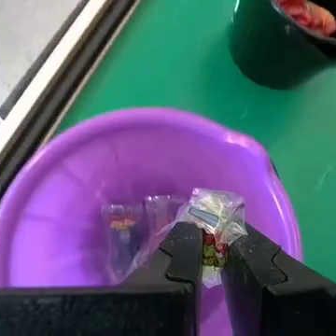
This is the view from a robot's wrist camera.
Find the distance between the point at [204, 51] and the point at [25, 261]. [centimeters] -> 27.4 centimeters
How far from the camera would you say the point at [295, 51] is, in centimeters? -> 24.4 centimeters
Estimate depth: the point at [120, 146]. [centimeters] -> 19.8 centimeters
